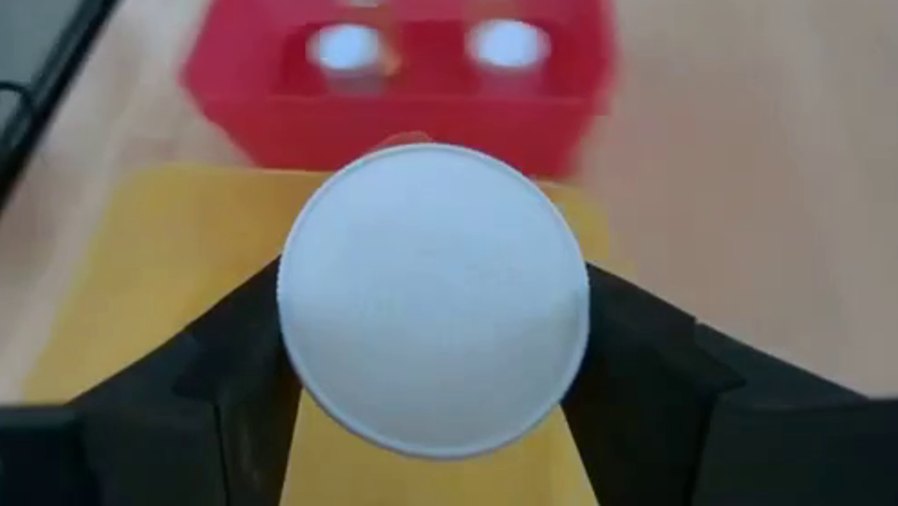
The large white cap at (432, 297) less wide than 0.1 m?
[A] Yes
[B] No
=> [A]
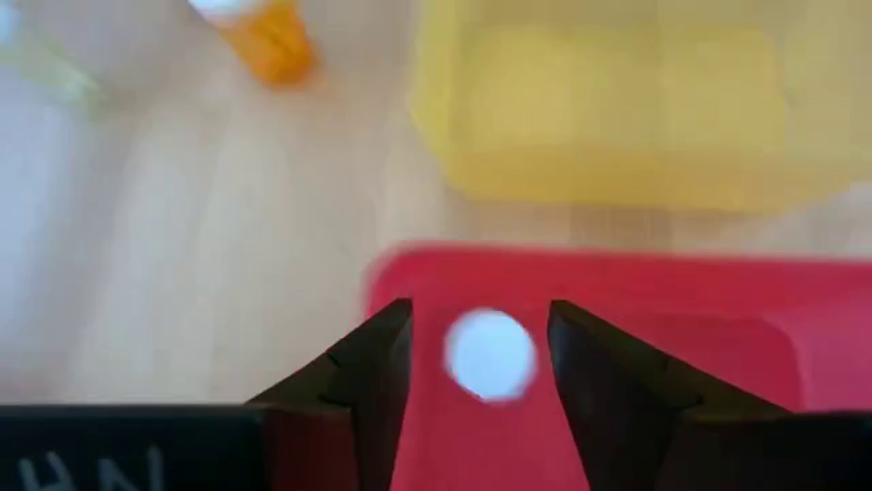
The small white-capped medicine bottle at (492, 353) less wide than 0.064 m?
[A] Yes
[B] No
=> [A]
